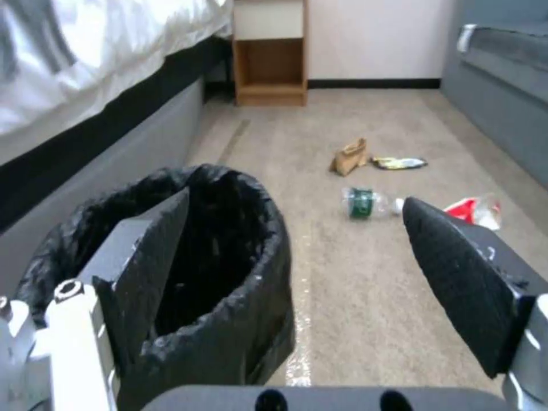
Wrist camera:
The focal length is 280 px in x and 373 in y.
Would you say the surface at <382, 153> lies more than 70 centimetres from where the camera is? Yes
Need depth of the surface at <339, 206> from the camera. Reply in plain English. 86.4 centimetres or so.
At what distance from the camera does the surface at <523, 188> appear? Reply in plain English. Looks like 89.0 centimetres.
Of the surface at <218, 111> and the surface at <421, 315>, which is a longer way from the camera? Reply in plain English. The surface at <218, 111> lies farther out.
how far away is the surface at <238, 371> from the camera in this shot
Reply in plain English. 25.1 centimetres.
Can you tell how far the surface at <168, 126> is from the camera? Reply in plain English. Close to 94.0 centimetres.
